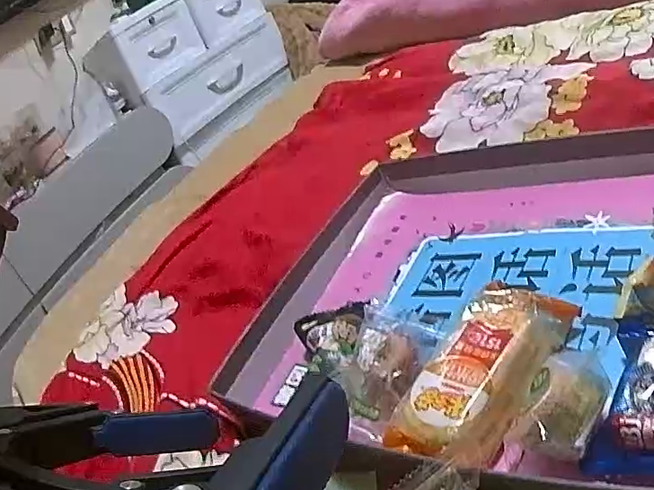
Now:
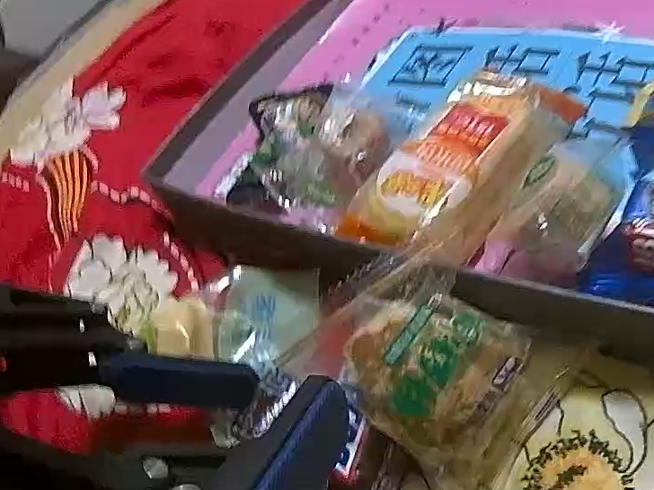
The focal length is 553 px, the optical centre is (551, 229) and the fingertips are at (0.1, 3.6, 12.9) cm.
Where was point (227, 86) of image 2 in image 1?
[272, 306]
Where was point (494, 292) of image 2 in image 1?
[512, 485]
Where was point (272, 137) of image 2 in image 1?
[319, 357]
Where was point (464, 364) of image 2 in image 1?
out of view
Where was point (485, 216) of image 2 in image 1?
[502, 419]
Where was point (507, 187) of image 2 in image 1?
[517, 391]
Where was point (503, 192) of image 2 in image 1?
[515, 396]
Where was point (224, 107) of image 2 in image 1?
[272, 324]
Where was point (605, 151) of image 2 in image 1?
[592, 354]
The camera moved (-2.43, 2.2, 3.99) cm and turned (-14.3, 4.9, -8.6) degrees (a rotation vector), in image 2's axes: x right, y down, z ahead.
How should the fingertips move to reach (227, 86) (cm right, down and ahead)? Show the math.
Match in image 1: (272, 306)
Lens distortion: too large to triangulate
Depth by eye ≈ 26.4 cm
Right of the camera ≈ -18.1 cm
Down from the camera ≈ -8.0 cm
Offset = (right, down, depth) - fingertips = (-18.1, -8.0, 26.4) - (0.1, 3.6, 12.9) = (-18.2, -11.6, 13.5) cm
Is that point where the fingertips would close? no
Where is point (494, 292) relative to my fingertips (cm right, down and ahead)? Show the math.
Match in image 1: (512, 485)
Lens distortion: too large to triangulate
Depth by eye ≈ 16.0 cm
Right of the camera = (x - centre x) * depth / focal length = (494 - 551) * 16.0 / 553 = -1.6 cm
Down from the camera = (y - centre y) * depth / focal length = (292 - 229) * 16.0 / 553 = 1.8 cm
Offset = (right, down, depth) - fingertips = (-1.6, 1.8, 16.0) - (0.1, 3.6, 12.9) = (-1.7, -1.8, 3.1) cm
Is that point where the fingertips would close? no
